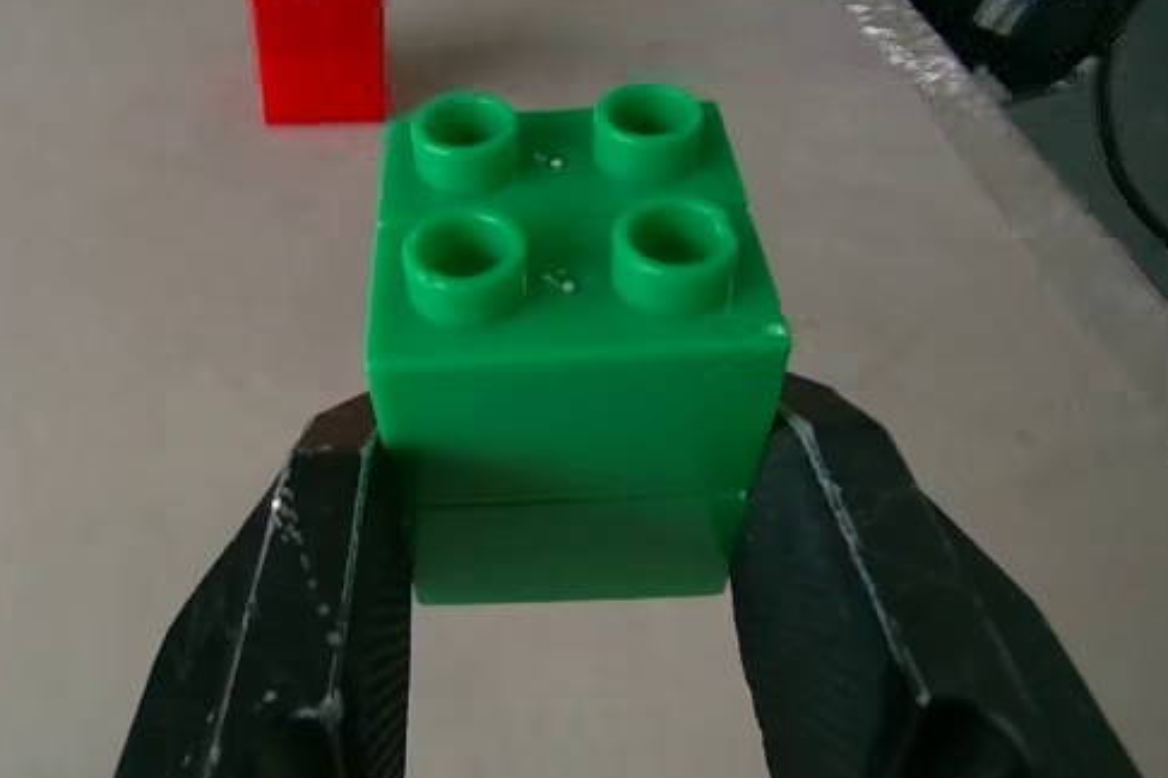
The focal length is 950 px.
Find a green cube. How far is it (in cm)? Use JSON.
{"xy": [577, 330], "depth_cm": 7.4}
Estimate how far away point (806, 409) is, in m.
0.078
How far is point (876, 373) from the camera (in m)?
0.180
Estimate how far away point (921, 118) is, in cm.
24.7
